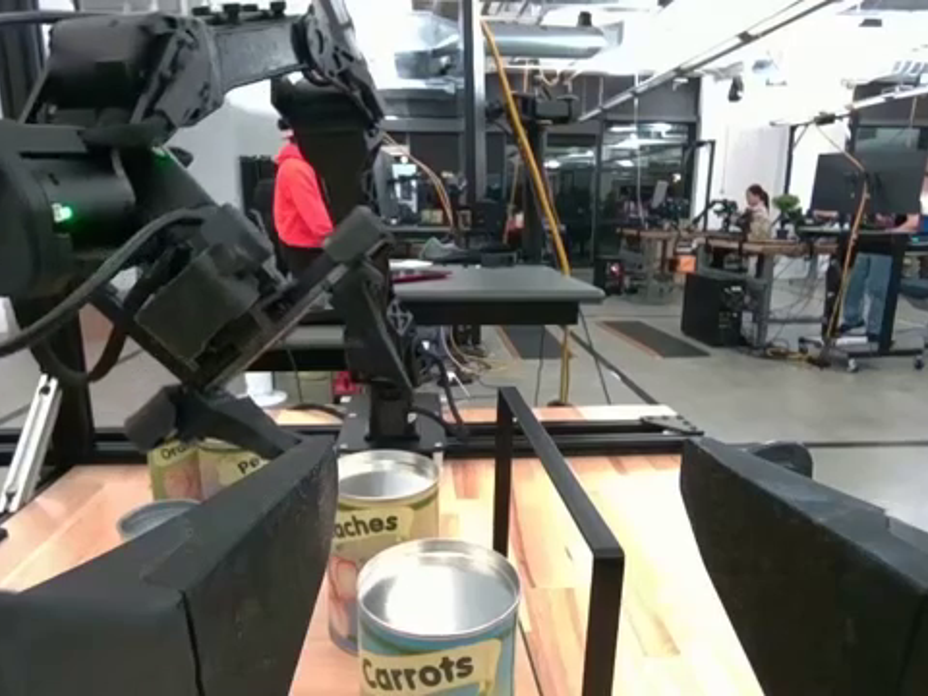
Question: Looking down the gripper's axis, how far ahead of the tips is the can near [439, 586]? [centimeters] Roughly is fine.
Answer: Roughly 12 centimeters ahead of the tips.

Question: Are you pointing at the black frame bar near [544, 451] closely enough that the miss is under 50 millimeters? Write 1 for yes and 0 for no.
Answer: 0

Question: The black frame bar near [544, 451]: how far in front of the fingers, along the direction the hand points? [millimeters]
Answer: 158 millimeters.

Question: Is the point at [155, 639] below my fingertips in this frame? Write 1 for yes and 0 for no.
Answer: 1.

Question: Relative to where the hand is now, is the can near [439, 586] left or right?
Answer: Should be left.

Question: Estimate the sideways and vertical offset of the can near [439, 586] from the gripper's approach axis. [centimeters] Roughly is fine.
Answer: In the gripper frame, pointing the fingers straight at the can near [439, 586] calls for a shift of 2 centimeters to the left and 13 centimeters down.

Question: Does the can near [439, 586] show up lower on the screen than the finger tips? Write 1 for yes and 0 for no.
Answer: 1.

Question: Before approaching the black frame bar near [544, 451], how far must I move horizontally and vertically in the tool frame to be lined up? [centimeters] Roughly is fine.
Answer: It's 3 centimeters to the right and 9 centimeters down.

